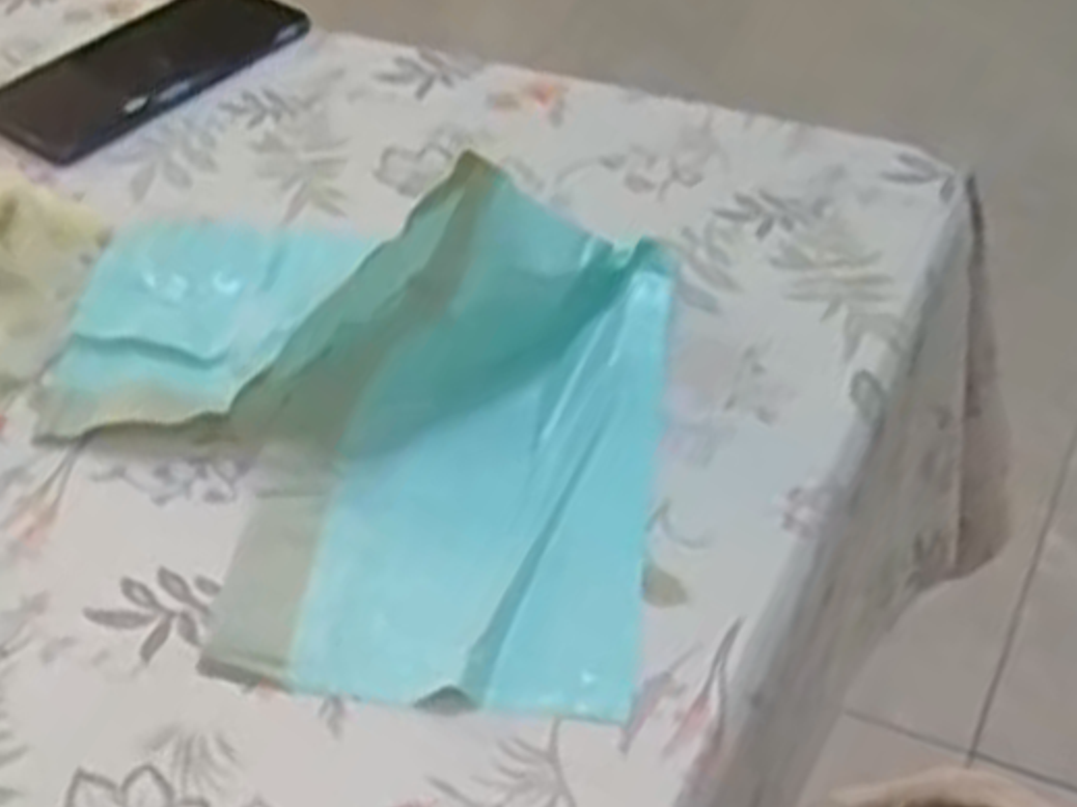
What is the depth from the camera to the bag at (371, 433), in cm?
57.6
